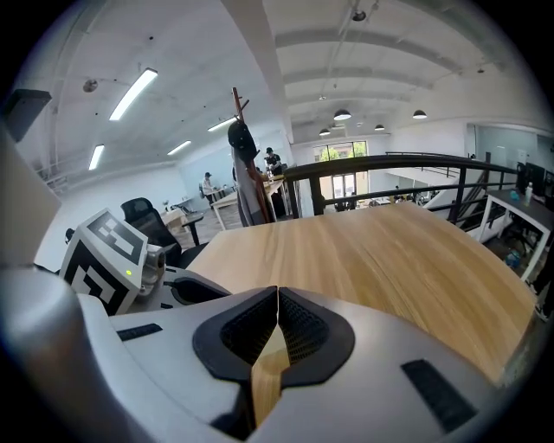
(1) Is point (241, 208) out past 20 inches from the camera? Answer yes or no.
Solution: yes
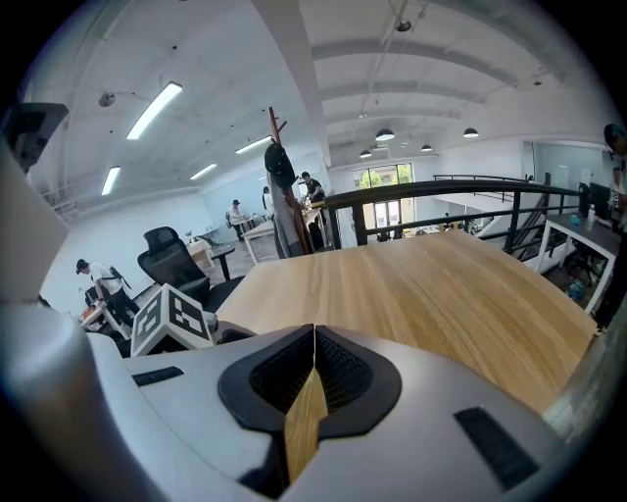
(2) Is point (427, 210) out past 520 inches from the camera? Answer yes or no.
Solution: no
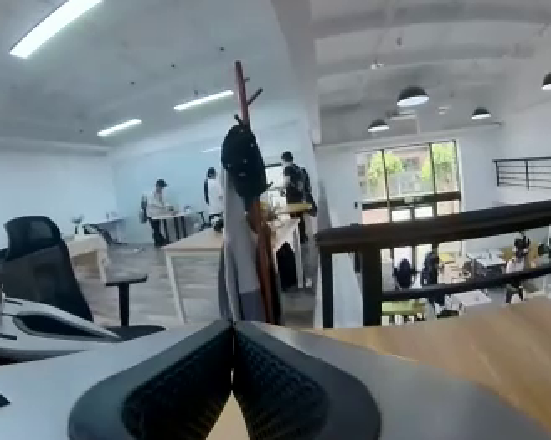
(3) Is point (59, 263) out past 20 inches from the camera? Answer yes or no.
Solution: yes
